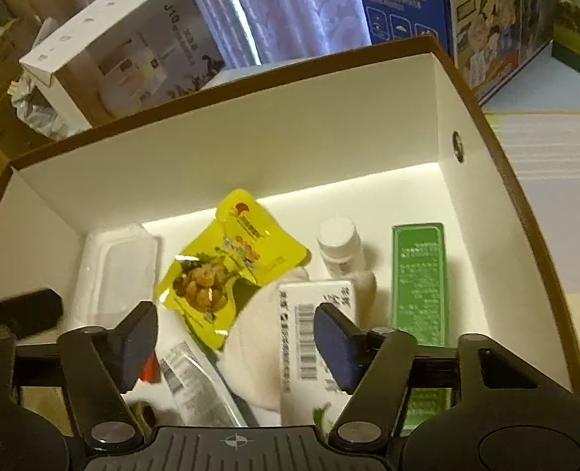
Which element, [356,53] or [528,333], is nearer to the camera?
[528,333]

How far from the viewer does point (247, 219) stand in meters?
0.32

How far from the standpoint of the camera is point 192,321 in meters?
0.29

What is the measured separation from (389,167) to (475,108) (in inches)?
4.95

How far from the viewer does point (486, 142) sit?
0.613ft

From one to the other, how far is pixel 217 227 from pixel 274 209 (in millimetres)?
48

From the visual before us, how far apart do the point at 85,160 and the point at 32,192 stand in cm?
7.2

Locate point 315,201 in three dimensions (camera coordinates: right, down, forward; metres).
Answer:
(0.020, -0.026, 0.330)

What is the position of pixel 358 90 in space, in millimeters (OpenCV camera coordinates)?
(46, -92, 257)

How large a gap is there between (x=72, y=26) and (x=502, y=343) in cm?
50.4

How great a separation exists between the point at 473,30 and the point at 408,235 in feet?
0.57

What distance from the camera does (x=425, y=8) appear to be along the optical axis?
253 millimetres

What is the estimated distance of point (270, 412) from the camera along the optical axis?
247 millimetres

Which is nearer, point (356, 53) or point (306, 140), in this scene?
point (356, 53)

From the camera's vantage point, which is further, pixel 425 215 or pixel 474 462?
pixel 425 215

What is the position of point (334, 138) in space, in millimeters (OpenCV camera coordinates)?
(32, -68, 292)

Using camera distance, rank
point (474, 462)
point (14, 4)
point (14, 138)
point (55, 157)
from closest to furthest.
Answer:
1. point (474, 462)
2. point (55, 157)
3. point (14, 138)
4. point (14, 4)

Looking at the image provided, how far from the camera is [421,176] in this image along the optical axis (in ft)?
1.03

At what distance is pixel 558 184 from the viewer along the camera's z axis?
0.914 feet

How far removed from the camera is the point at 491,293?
228 mm

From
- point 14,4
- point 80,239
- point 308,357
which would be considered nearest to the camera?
point 308,357

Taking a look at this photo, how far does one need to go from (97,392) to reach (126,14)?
40.0 cm

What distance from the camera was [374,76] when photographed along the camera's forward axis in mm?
248
